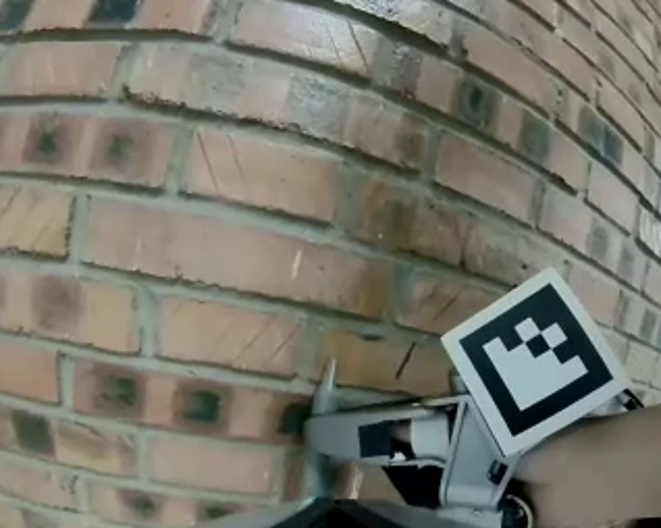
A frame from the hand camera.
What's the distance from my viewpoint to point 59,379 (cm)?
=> Maybe 18.8 cm.
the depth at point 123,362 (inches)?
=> About 7.9 in from the camera.
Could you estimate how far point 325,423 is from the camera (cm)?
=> Roughly 18.6 cm from the viewpoint.
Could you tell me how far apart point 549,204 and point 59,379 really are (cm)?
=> They're about 46.0 cm apart.
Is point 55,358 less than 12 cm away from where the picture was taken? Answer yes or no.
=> No.
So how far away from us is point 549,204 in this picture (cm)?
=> Roughly 28.1 cm from the viewpoint.
